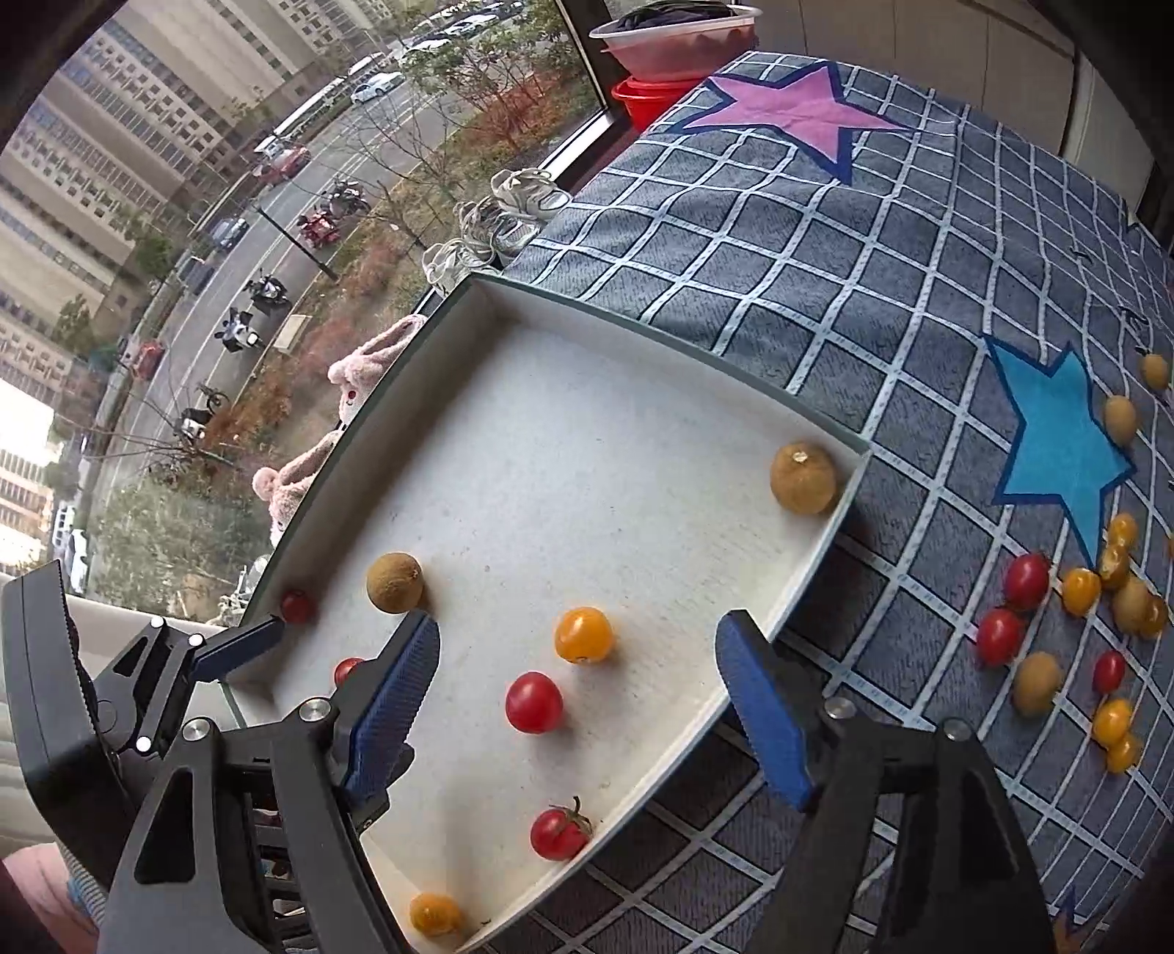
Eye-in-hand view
Is the width of the orange tomato at pixel [582, 633] above 0.4 inches? Answer: Yes
So how far away from us is the checked cloth in this picture? Answer: Depth: 7.0 inches.
What's the z-distance of the orange tomato at pixel [582, 633] from the camera? Answer: Approximately 6.2 inches.
Camera-to-stemmed red tomato at pixel [560, 834] range? Answer: Depth: 5.3 inches.
